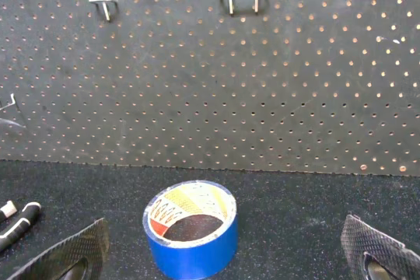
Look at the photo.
- the tape roll at [192, 228] L-R distance from jaws: 0.041 metres left
- the tape roll at [192, 228] camera depth: 0.292 metres
- the tape roll at [192, 228] up/down offset (gripper frame): 0.152 metres down
